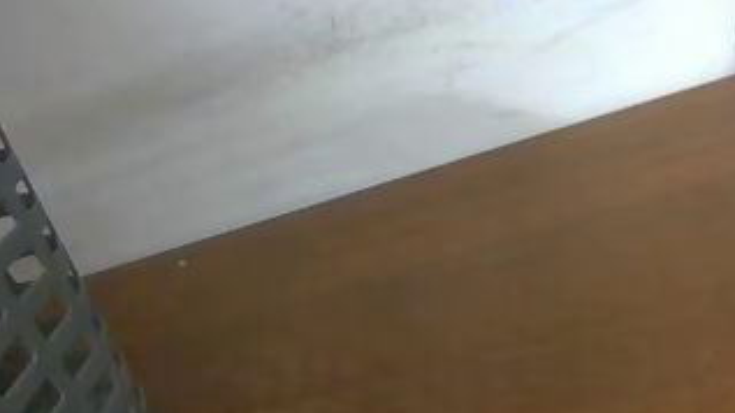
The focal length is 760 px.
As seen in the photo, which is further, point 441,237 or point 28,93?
point 28,93

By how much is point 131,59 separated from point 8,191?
0.335 metres

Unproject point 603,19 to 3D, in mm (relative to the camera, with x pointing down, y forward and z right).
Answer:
(-145, 570, 183)

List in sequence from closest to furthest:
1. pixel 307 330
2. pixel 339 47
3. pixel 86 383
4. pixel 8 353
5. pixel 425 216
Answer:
pixel 8 353, pixel 86 383, pixel 307 330, pixel 425 216, pixel 339 47

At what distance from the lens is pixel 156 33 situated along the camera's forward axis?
0.644m

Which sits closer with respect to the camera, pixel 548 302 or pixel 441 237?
pixel 548 302

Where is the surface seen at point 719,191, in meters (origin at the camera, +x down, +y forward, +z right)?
(-0.010, 0.433, 0.214)

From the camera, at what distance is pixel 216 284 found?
2.043 feet

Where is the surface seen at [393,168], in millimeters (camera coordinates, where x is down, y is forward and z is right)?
(-33, 662, 24)

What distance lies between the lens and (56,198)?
2.419 feet

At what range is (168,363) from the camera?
538 mm

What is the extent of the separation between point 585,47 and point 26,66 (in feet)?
1.508

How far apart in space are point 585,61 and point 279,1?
0.244 meters

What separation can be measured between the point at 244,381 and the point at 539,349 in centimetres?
19.3

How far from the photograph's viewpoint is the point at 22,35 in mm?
667

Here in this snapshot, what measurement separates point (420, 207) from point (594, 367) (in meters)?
0.260

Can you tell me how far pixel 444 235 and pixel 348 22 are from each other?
0.193m

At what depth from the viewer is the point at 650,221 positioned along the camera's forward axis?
17.24 inches

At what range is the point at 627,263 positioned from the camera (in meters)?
0.412

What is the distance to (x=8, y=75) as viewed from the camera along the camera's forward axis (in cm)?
68.6

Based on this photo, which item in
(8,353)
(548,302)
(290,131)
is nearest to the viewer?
(8,353)

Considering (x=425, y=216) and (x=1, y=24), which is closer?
(x=425, y=216)

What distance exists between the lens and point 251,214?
70.9 cm
